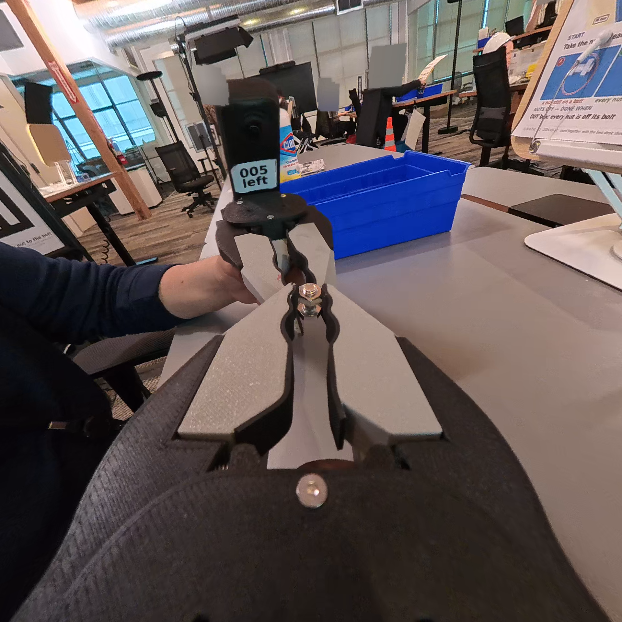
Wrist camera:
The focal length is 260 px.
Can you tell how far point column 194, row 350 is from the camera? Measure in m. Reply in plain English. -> Point column 194, row 350 appears at a camera distance of 0.34 m.
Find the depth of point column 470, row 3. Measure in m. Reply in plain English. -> The estimated depth of point column 470, row 3 from the camera is 4.99 m.
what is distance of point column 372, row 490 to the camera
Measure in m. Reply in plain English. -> Looking through the camera, point column 372, row 490 is about 0.05 m away.
